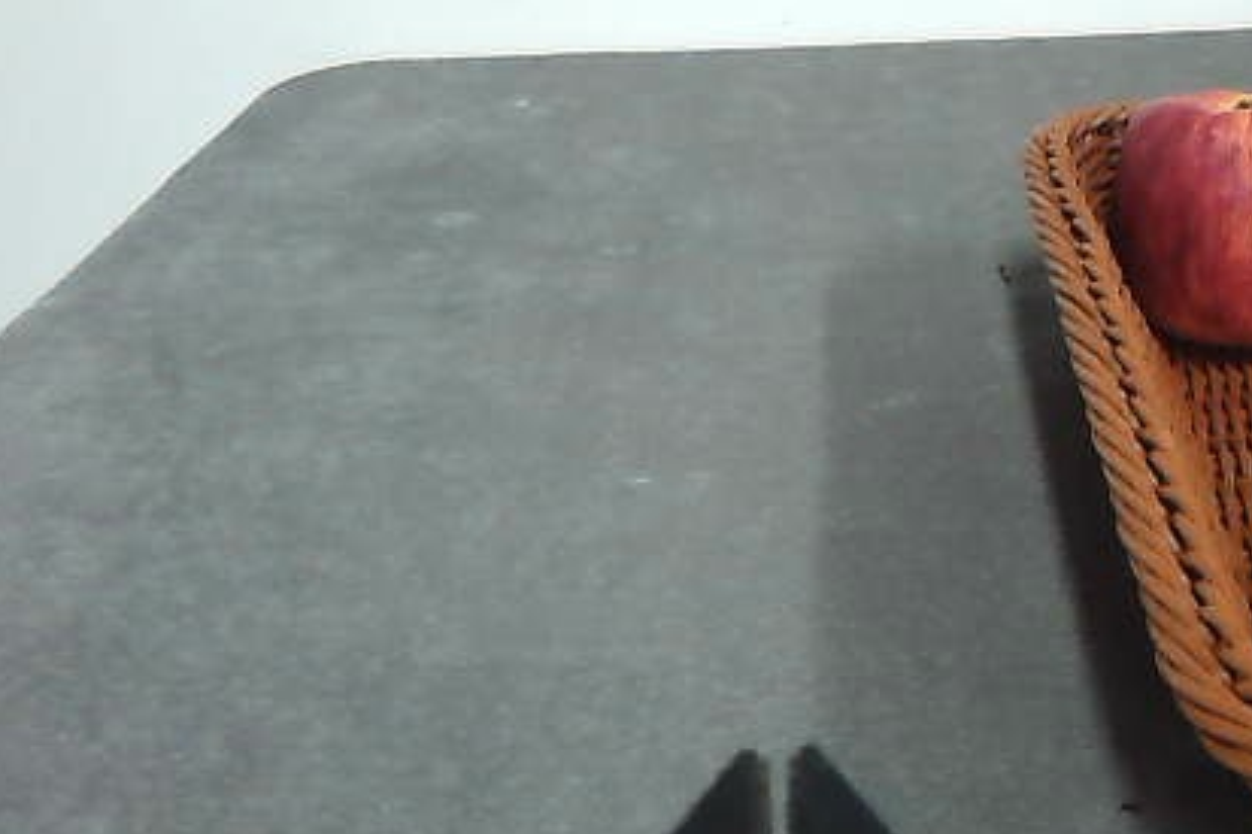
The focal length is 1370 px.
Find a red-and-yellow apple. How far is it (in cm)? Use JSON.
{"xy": [1238, 222], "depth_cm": 36.2}
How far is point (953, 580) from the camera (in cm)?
33.3
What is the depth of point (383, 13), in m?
0.70
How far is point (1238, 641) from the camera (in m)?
0.22
